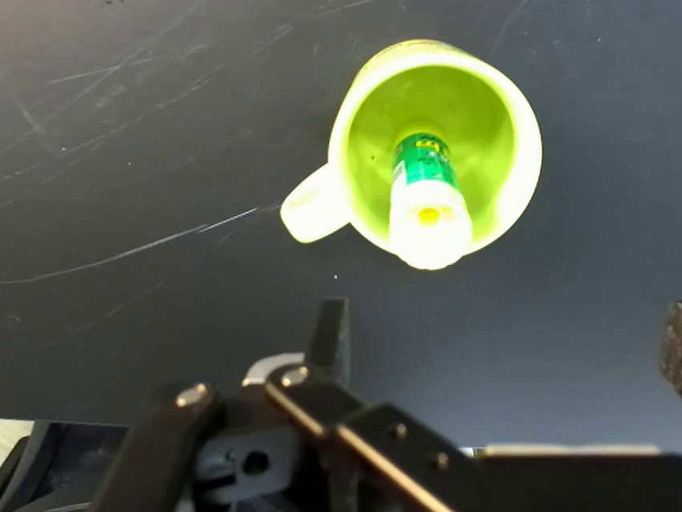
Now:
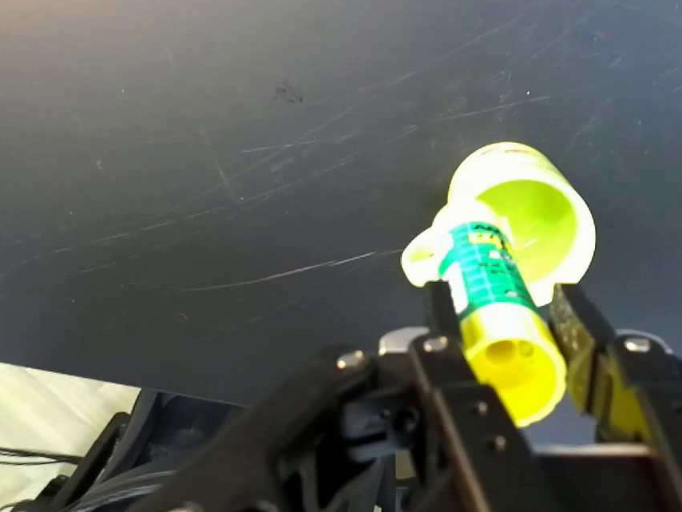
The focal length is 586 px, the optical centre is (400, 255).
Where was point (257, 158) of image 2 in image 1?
[74, 90]
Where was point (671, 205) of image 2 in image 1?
[636, 111]
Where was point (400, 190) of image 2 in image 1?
[280, 120]
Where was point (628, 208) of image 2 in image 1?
[581, 119]
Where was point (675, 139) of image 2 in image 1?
[635, 19]
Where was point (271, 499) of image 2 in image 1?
on the gripper
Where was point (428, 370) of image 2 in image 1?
on the gripper
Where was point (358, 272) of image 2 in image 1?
[241, 238]
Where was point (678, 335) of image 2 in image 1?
[655, 280]
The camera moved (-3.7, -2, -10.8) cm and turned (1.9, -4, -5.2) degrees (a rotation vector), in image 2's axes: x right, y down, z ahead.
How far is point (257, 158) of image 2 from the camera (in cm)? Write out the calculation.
Same point in image 1: (74, 90)
Lens distortion: small
Corrected for the turn = (74, 90) rotated by (-1.9, 4, 5.2) degrees = (143, 90)
Disparity in x = 143 - 257 = -114 px
Pixels from centre = 143 - 400 = -257 px
Depth = (focal length * move right - pixels from centre * move ahead) / disparity = (586 * (-3.7) - (-257) * (-10.8)) / (-114) = (-2168.2 - 2775.6) / (-114) = -4943.8 / (-114) = 43.4 cm
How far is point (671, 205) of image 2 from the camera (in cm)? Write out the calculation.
Same point in image 1: (636, 111)
Lens distortion: small
Corrected for the turn = (636, 111) rotated by (-1.9, 4, 5.2) degrees = (695, 151)
Disparity in y = 151 - 205 = -54 px
Pixels from centre = 151 - 255 = -104 px
Depth = (focal length * move down - pixels from centre * move ahead) / disparity = (586 * (-2) - (-104) * (-10.8)) / (-54) = (-1172 - 1123.2) / (-54) = -2295.2 / (-54) = 42.5 cm
